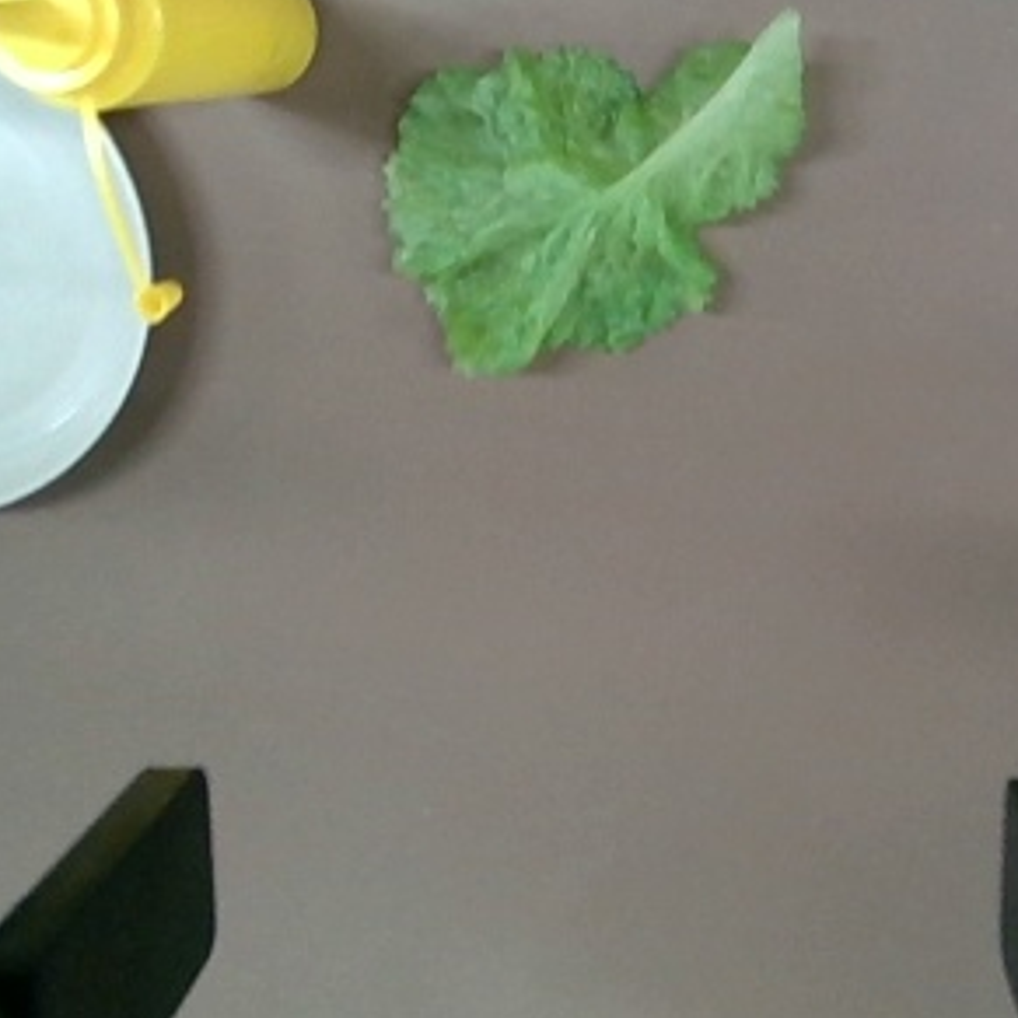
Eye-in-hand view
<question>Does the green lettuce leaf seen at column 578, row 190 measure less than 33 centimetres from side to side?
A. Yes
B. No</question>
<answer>A.</answer>
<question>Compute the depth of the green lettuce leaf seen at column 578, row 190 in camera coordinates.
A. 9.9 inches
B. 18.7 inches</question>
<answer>B.</answer>
